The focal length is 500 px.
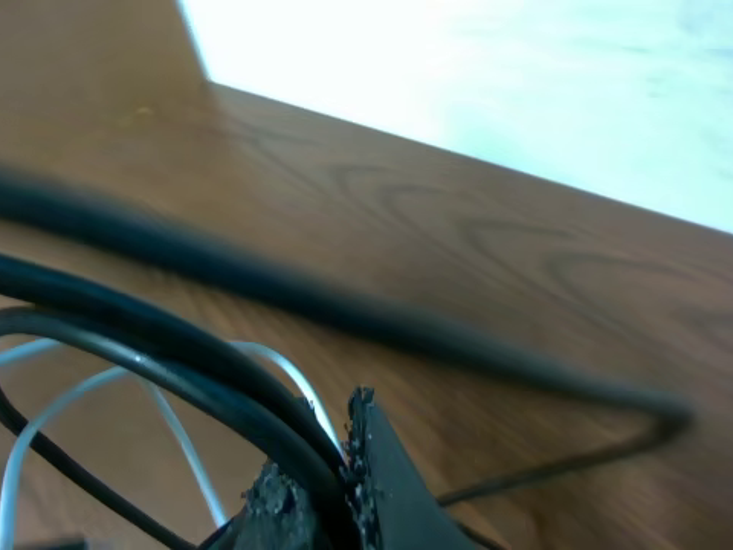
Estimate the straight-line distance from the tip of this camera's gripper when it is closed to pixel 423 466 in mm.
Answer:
254

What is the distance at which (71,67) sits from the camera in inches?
31.42

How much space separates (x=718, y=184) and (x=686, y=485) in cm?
24.8

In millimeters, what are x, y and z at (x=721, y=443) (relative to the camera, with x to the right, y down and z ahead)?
(209, 100, 311)

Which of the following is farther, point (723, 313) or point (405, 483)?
point (723, 313)

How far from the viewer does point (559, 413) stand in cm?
34.1

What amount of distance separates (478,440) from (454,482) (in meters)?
0.03

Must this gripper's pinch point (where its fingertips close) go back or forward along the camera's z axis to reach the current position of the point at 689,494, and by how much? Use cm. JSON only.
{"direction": "forward", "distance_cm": 19.8}

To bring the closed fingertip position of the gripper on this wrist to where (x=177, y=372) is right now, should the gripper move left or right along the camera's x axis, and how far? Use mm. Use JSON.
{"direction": "left", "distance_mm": 20}

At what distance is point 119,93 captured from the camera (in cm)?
86.9

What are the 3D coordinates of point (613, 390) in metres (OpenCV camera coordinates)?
(0.165, 0.077, 0.347)

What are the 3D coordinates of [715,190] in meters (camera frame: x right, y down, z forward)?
(0.280, -0.069, 0.421)

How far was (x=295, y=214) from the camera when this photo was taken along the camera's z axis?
0.57 m

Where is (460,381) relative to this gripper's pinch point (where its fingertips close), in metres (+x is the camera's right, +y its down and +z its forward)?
(0.076, 0.043, 0.275)

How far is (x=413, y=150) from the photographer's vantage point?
2.045 ft

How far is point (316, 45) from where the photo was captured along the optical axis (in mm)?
679

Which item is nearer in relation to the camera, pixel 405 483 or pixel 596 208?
pixel 405 483

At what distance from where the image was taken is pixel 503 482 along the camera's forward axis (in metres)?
0.31

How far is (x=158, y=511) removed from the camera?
33.1 centimetres

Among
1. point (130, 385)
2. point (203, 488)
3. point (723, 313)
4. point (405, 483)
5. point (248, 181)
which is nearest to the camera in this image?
point (405, 483)

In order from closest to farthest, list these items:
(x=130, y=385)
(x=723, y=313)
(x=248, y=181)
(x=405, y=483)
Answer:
(x=405, y=483) → (x=723, y=313) → (x=130, y=385) → (x=248, y=181)

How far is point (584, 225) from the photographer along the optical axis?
470 millimetres

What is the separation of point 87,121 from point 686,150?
890 millimetres

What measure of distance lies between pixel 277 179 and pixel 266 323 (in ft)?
0.83

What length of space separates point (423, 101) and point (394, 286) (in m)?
0.26

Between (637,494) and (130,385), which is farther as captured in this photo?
(130,385)

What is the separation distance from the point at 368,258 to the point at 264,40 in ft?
1.56
